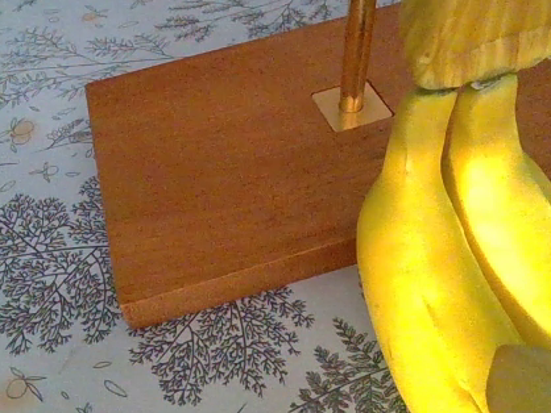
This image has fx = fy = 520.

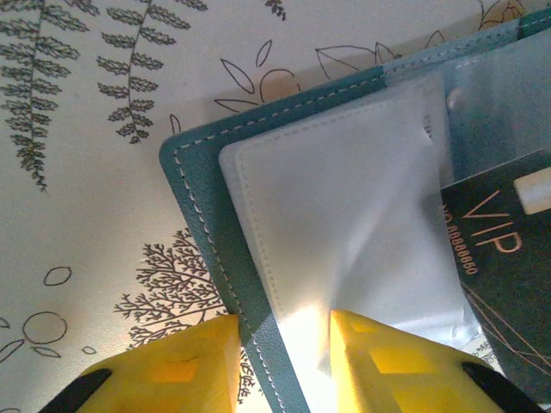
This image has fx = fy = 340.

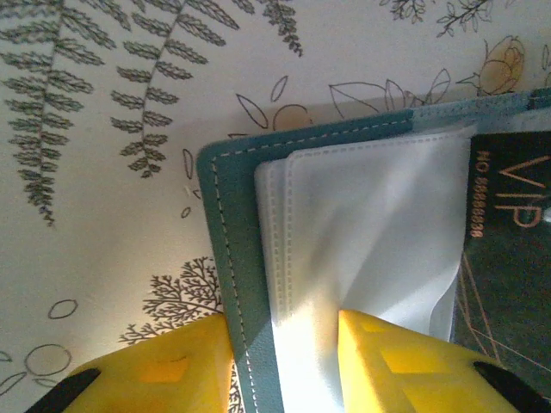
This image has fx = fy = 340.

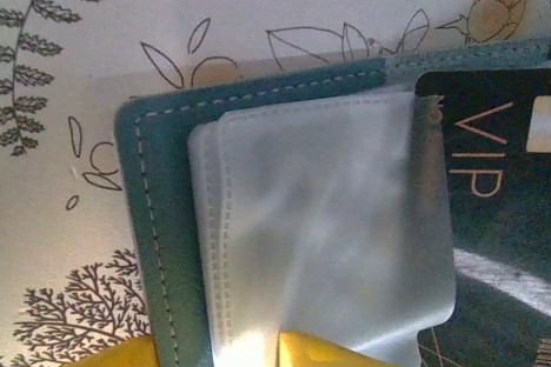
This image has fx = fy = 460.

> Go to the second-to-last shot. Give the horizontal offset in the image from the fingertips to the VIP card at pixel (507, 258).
It comes to 6.1 cm to the right.
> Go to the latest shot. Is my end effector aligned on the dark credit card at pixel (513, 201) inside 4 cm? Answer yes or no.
No
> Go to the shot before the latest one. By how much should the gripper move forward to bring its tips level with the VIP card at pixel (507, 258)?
Approximately 0.7 cm.
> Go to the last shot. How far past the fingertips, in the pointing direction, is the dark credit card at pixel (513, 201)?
Around 1.5 cm forward.
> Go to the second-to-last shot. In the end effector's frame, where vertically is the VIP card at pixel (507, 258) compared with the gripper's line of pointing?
Approximately 1.9 cm up.
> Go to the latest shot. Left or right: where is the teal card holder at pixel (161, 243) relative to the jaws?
Left for the teal card holder at pixel (161, 243).
